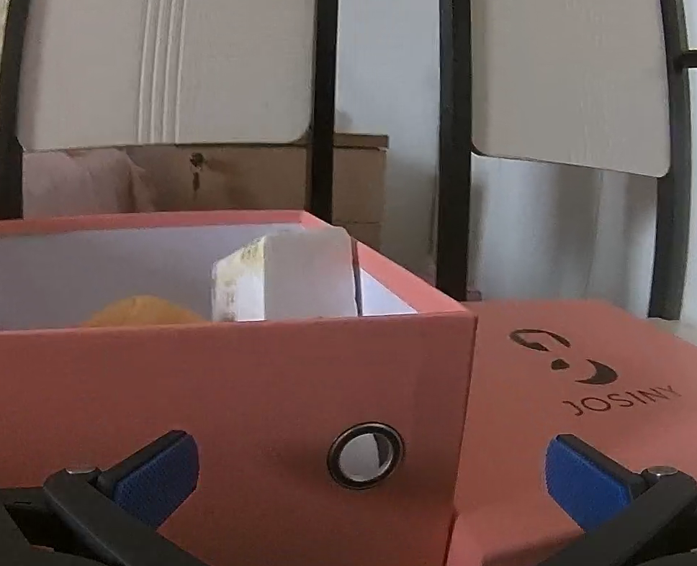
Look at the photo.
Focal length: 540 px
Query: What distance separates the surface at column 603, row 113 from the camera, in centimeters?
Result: 56.1 centimeters
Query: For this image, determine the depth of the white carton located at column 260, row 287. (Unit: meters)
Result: 0.293 meters
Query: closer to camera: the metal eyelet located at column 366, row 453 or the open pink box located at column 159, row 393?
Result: the open pink box
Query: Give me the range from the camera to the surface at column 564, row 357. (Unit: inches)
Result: 14.9 inches
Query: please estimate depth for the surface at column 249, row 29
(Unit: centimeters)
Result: 48.0 centimeters
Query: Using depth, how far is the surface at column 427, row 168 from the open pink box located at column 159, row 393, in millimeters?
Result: 1416 millimeters
